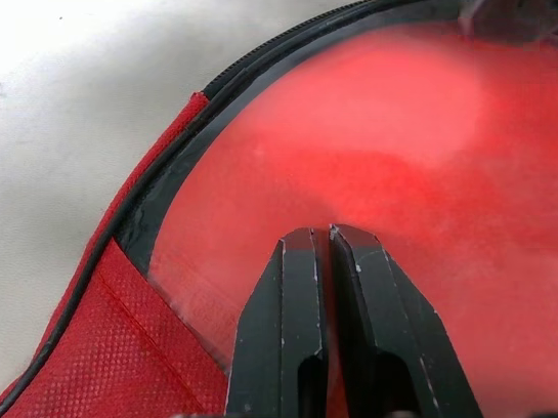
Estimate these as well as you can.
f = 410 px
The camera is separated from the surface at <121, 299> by 10 cm.
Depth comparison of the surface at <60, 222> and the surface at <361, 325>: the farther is the surface at <60, 222>.
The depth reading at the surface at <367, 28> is 13 cm.
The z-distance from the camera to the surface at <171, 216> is 11 cm.
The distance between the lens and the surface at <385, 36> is 13 cm.
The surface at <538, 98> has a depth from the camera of 12 cm.
